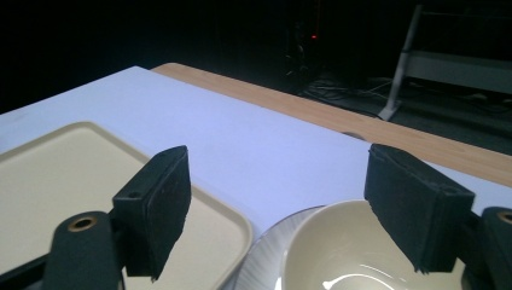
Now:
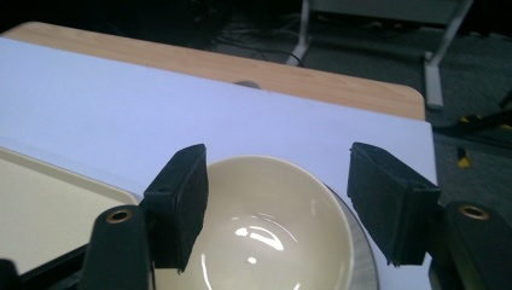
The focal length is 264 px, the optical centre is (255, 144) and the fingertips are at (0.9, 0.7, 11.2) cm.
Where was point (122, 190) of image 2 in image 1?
[237, 211]
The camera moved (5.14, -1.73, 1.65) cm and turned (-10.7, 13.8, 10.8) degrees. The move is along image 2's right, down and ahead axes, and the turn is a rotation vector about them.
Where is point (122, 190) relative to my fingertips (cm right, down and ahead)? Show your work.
In image 1: (237, 211)
Lens distortion: small
Without the rotation = (237, 211) rotated by (10.7, -13.8, -10.8) degrees = (181, 170)
Disparity in x = 181 - 122 = 59 px
Pixels from centre = 181 - 255 = -74 px
Depth = (focal length × move right - pixels from centre × move ahead) / disparity = (264 × 5.14 - (-74) × 1.65) / 59 = (1356.96 - (-122.1)) / 59 = 1479.06 / 59 = 25.1 cm
Right of the camera ≈ -12.8 cm
Down from the camera ≈ 4.4 cm
From the fingertips = (right, down, depth) - fingertips = (-12.8, 4.4, 25.1) - (0.9, 0.7, 11.2) = (-13.7, 3.7, 13.9) cm
Between the fingers? no
